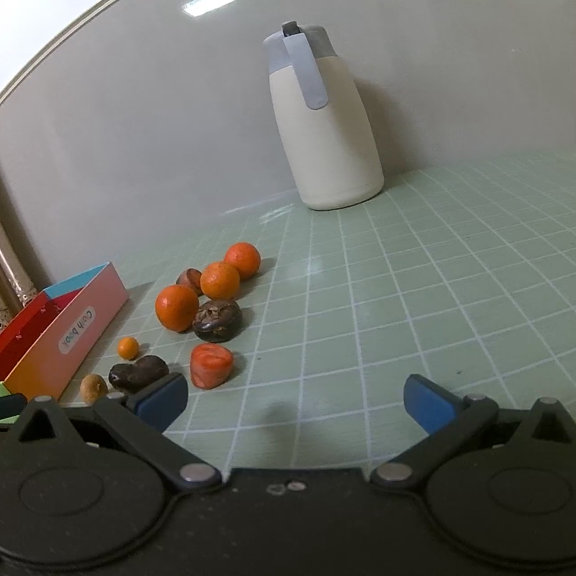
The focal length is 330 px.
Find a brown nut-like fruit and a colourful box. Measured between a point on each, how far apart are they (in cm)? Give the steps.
Brown nut-like fruit: at (216, 324), depth: about 25.5 cm
Colourful box: at (35, 358), depth: about 24.9 cm
Gap in the image plane: about 19.8 cm
Depth gap = 25.5 - 24.9 = 0.6 cm
Straight-line distance = sqrt(gap in the image plane^2 + depth gap^2) = sqrt(19.8^2 + 0.6^2) = 19.8 cm
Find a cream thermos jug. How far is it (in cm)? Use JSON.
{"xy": [323, 125], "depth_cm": 38.3}
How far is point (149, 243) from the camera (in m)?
0.649
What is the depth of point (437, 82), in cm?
43.3
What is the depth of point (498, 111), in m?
0.439
